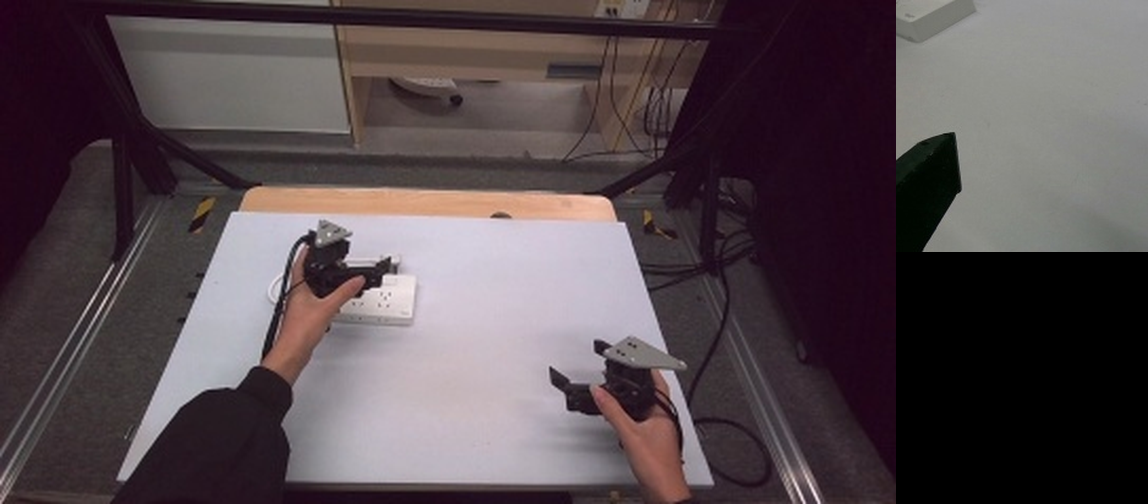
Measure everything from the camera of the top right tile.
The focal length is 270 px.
> Estimate depth: the strip at column 900, row 2. No need to be exact. Tell me briefly.
About 32 cm from the camera.
> Please tell me the depth of the surface at column 1039, row 135 as seen from the camera. No need to be exact. Tell me briefly.
Looks like 19 cm.
> Guess how far the surface at column 1031, row 191 is from the lens. No need to be exact. Tell me briefly.
Depth: 16 cm.
